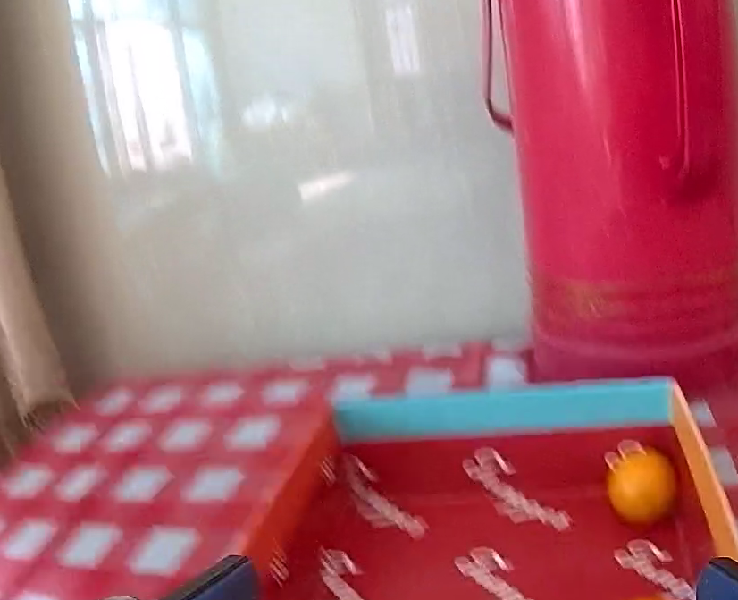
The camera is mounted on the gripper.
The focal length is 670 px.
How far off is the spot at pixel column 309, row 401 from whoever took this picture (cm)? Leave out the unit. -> 47.1
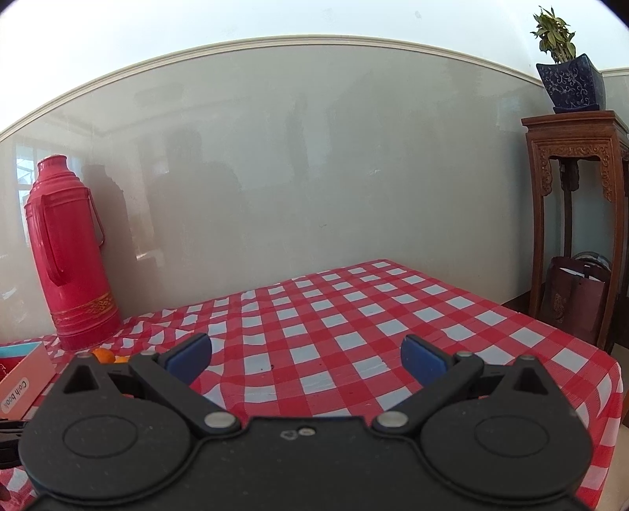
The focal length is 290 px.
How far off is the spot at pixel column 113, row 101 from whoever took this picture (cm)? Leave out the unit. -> 46.1
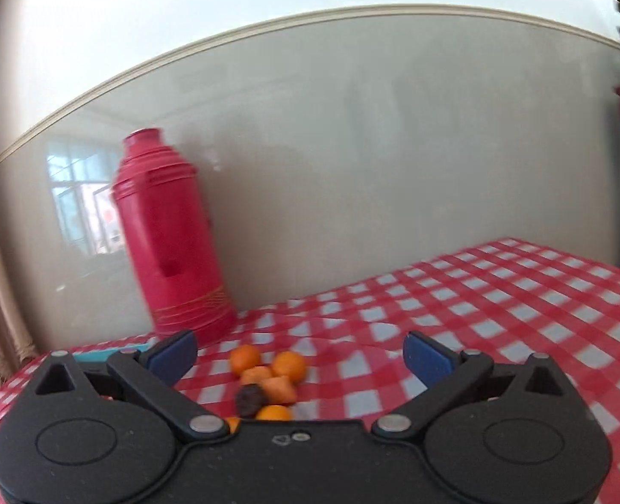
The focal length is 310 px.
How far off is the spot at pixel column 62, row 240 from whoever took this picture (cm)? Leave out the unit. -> 57.1
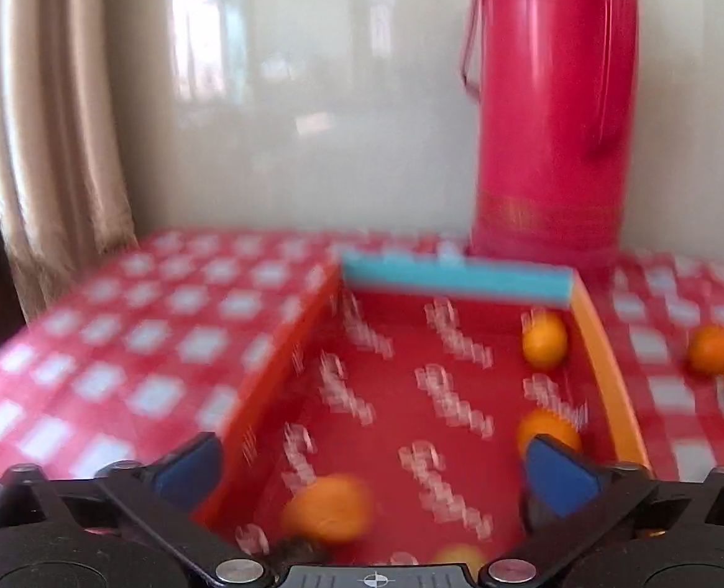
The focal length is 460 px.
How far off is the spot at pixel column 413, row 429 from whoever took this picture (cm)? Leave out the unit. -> 24.7
